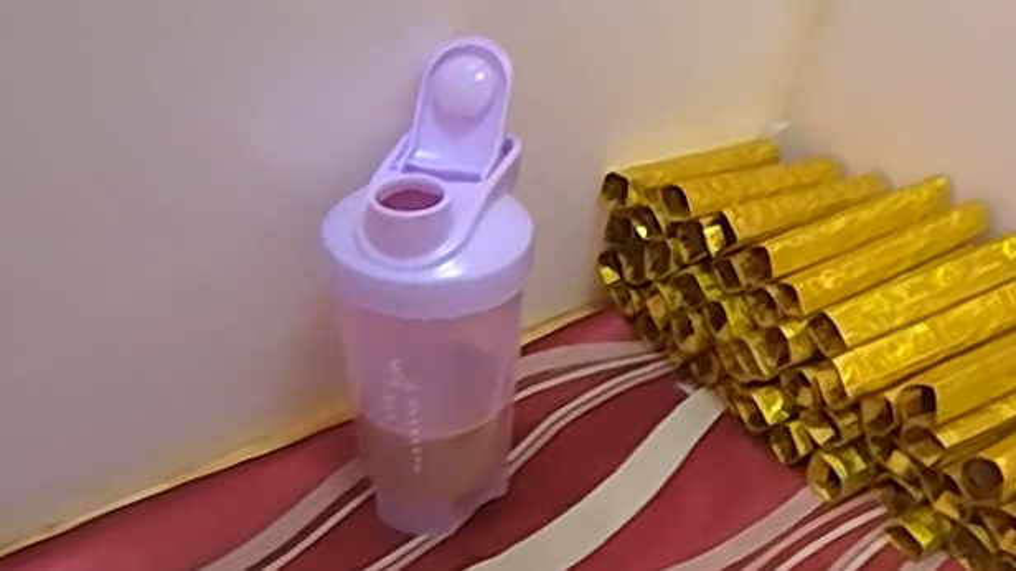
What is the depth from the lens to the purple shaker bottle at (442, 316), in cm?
45.4
